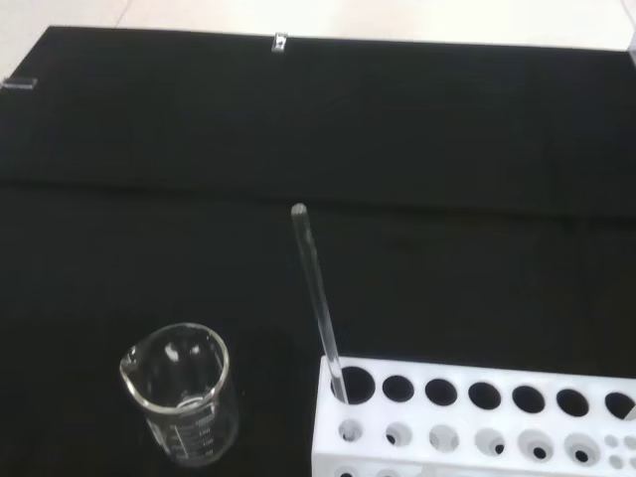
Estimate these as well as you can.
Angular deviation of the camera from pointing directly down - 42 degrees
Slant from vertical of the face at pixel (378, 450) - 88 degrees
